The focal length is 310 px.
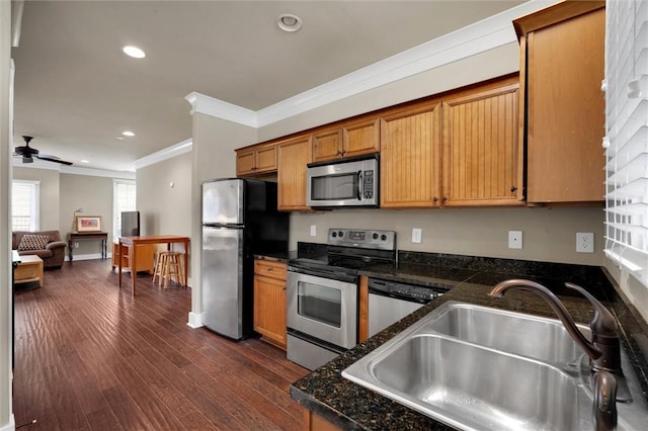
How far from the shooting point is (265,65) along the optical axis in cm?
277

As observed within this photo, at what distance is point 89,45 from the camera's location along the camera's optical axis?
2.48m

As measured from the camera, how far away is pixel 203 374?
249cm

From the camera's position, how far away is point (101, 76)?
304cm

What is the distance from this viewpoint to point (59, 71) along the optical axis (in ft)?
9.62

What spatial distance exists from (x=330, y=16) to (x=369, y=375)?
2.23 meters

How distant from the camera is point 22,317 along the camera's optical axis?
384 cm

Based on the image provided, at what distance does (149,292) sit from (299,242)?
3.24 meters

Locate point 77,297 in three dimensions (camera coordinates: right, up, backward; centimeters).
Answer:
(-380, -127, -475)

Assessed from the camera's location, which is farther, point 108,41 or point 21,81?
point 21,81

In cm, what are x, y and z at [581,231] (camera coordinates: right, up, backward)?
(155, -9, -186)

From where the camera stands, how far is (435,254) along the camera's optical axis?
2.41 metres

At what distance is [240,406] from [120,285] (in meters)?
4.66

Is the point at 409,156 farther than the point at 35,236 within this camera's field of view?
No

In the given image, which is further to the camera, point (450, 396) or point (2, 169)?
point (2, 169)

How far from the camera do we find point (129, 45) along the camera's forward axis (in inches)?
97.3

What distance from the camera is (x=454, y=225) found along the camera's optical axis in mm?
2350

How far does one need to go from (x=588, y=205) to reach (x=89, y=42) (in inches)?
143

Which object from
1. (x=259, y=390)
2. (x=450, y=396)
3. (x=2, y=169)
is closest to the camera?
(x=450, y=396)

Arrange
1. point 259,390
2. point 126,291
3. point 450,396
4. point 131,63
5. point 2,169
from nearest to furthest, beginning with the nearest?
point 450,396
point 2,169
point 259,390
point 131,63
point 126,291

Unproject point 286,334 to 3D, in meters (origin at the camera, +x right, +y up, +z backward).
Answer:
(-0.34, -1.08, -2.80)

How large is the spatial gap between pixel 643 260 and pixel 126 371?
3201 mm

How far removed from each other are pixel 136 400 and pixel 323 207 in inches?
78.1
